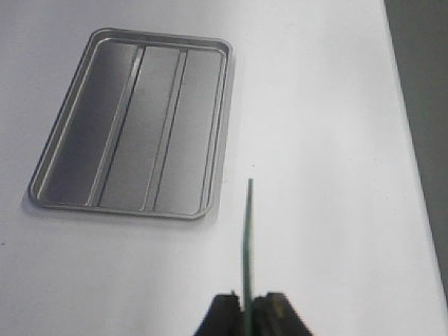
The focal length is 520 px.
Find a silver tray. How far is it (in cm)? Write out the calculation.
Position in the image: (134, 147)
Opposite edges: (58, 115), (225, 132)
Size in the image = √((225 − 58)² + (132 − 115)²) = 168 px
Real size ≈ 15.0 cm
Depth = focal length × real size ÷ size in the image = 520 × 15.0 ÷ 168 = 46.4 cm
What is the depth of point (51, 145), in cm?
44.3
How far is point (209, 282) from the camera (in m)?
0.383
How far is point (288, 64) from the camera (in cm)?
54.2
